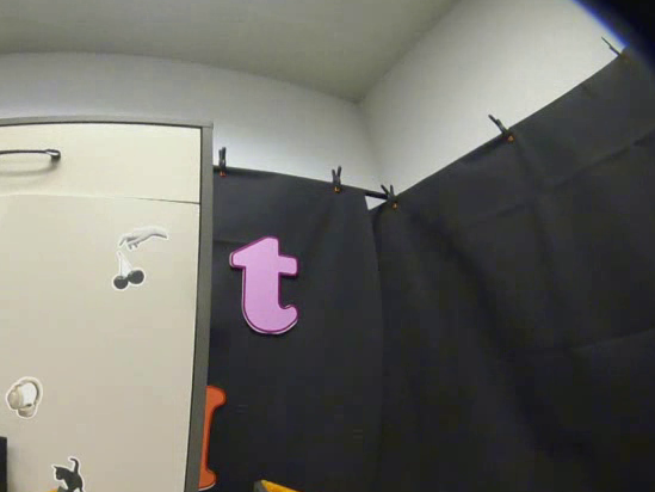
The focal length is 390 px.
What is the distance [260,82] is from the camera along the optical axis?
2.510m

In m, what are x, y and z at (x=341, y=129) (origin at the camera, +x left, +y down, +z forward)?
(-0.177, -0.959, 2.744)

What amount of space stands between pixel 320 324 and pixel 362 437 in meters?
0.409

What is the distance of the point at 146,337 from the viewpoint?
1.396 feet

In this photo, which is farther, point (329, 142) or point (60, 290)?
point (329, 142)

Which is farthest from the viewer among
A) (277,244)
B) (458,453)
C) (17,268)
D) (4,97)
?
(4,97)

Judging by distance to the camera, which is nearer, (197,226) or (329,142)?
(197,226)

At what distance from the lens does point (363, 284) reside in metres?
1.267

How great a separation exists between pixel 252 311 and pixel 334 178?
0.729 metres

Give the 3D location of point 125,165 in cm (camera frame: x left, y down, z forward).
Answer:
(31.3, -16.1, 55.0)

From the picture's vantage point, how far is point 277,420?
93.4 centimetres

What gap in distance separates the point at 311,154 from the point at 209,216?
194.7 centimetres

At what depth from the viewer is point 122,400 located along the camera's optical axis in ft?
1.228

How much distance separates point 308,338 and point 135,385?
72.7 centimetres

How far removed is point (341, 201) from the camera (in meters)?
1.443

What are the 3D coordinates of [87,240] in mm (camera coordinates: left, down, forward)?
(319, -17, 441)

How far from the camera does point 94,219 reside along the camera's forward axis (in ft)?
1.513

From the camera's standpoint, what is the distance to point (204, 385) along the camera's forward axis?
44.1 centimetres

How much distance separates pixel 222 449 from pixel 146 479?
1.830ft

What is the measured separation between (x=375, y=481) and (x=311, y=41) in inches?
107.60

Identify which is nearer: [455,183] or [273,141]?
[455,183]

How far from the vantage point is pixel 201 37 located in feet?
6.892

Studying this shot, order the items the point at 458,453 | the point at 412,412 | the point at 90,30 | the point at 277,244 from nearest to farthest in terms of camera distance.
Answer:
the point at 458,453 → the point at 412,412 → the point at 277,244 → the point at 90,30
